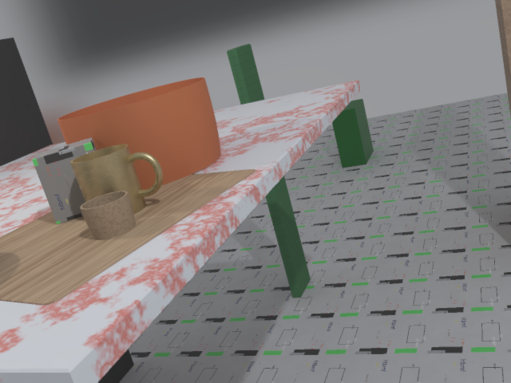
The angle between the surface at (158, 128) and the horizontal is 89 deg.
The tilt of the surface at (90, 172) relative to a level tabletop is 89 deg.
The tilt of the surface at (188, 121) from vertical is 2 deg.
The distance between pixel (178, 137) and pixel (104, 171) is 7 inches.
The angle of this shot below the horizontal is 16 deg.
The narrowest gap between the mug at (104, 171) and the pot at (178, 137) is 2 inches.
